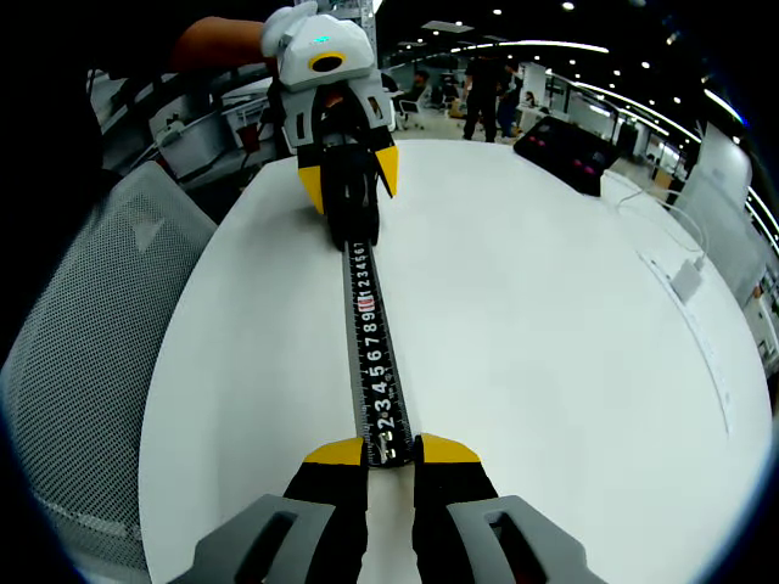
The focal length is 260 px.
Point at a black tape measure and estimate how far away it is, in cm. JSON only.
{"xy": [387, 434], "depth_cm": 11.7}
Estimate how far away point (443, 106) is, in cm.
347.6
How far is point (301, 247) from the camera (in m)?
0.239
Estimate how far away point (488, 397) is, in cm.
13.9
